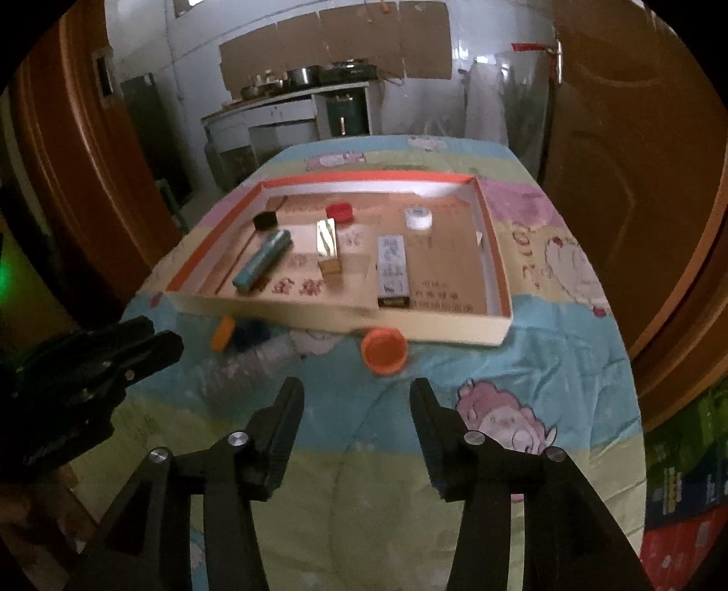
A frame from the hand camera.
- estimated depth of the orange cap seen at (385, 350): 18.4 cm
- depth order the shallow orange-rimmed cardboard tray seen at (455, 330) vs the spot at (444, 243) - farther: the spot at (444, 243)
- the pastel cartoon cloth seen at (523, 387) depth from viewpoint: 16.0 cm
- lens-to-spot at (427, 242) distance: 26.0 cm
